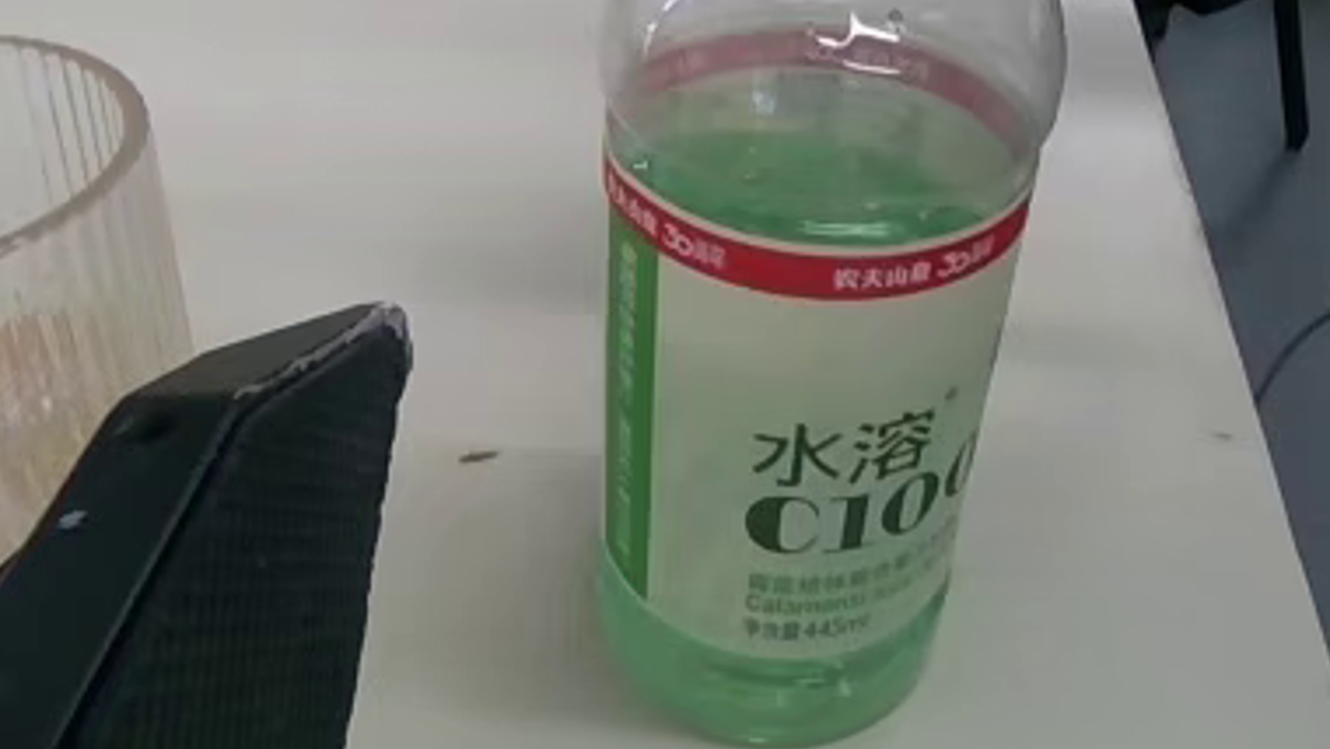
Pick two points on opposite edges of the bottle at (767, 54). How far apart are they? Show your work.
True size ~ 6.0 cm
Endpoints: (603, 49), (1061, 65)
Size in the image = sqrt((1061 - 603)**2 + (65 - 49)**2) = 458 px
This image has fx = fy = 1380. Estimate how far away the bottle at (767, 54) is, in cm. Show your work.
Distance from the camera = focal length * true size / size in the image = 1380 * 6.0 / 458 = 18.1 cm
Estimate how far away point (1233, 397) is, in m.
0.31
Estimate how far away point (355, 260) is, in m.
0.33
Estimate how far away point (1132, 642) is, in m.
0.25
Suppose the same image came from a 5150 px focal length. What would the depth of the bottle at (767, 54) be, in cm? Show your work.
Distance from the camera = focal length * true size / size in the image = 5150 * 6.0 / 458 = 67.5 cm
